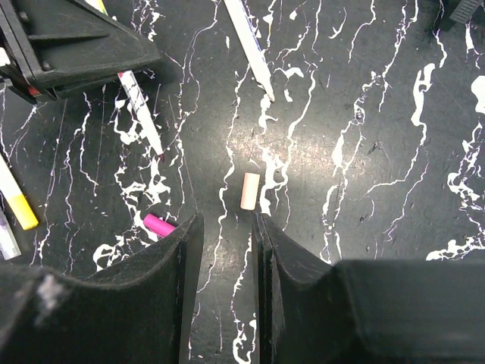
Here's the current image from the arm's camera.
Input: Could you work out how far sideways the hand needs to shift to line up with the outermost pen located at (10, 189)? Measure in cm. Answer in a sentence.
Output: Measured sideways from the fingers, the position of the outermost pen located at (10, 189) is 19.7cm to the left.
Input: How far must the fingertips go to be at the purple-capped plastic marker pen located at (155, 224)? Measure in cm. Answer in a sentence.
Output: Measured from the fingertips, the purple-capped plastic marker pen located at (155, 224) is 12.5cm away.
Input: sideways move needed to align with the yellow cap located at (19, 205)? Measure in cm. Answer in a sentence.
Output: In the left-right direction, the yellow cap located at (19, 205) is displaced from the claw by 18.9cm to the left.
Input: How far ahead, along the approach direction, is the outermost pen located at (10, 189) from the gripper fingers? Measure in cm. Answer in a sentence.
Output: The approach depth from the fingertips to the outermost pen located at (10, 189) is about 8.5cm.
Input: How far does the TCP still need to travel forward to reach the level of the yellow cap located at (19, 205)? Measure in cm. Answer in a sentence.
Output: The along-axis distance from the fingertips to the yellow cap located at (19, 205) works out to 7.4cm.
